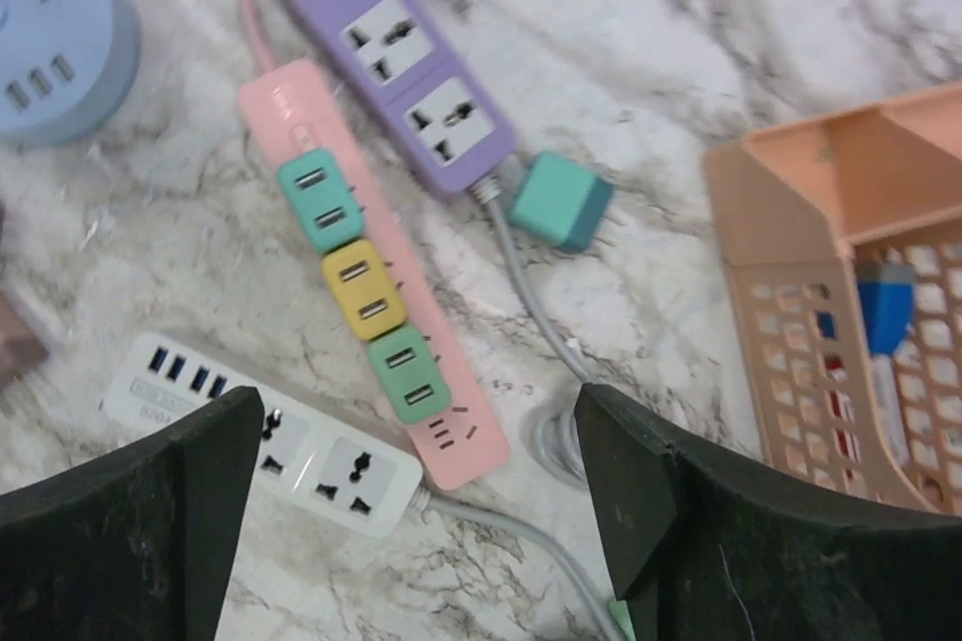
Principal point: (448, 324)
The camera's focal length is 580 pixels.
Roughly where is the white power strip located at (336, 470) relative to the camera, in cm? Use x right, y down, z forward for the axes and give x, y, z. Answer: (-5.7, 7.4, 29.3)
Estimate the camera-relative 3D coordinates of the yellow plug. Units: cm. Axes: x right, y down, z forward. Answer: (-4.0, -2.2, 24.8)
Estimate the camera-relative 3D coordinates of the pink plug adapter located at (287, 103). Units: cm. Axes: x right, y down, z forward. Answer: (-7.9, -10.8, 28.3)
